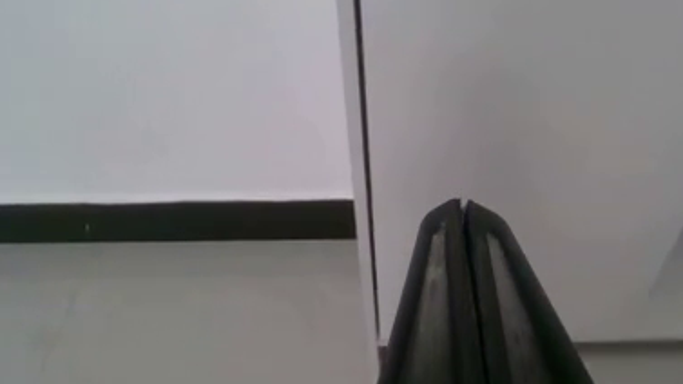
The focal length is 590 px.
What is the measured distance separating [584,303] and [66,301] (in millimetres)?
502

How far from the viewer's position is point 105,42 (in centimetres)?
52.1

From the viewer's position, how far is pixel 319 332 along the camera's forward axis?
1.876 ft

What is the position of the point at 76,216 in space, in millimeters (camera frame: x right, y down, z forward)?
(-267, 27, 640)

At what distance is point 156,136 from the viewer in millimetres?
577

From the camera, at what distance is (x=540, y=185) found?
0.32 meters

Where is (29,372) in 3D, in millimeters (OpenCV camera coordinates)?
(-289, 170, 575)

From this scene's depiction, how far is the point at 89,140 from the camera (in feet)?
1.92

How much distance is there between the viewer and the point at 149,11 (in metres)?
0.50

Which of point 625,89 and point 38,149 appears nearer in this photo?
point 625,89

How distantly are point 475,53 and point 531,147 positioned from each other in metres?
0.06

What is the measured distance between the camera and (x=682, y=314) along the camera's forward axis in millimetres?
433

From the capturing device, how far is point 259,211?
0.62m

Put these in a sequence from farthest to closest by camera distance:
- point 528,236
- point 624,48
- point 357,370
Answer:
1. point 357,370
2. point 528,236
3. point 624,48

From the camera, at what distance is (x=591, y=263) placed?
359mm

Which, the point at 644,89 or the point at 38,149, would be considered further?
the point at 38,149

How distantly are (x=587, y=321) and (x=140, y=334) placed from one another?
41.8 centimetres

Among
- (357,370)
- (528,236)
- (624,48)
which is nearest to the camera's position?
(624,48)

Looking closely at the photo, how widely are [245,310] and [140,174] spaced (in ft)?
0.55

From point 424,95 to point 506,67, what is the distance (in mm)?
40

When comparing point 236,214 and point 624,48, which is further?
point 236,214

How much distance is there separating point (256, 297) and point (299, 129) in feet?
0.58

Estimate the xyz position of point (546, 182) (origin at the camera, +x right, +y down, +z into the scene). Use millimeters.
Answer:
(112, -6, 314)
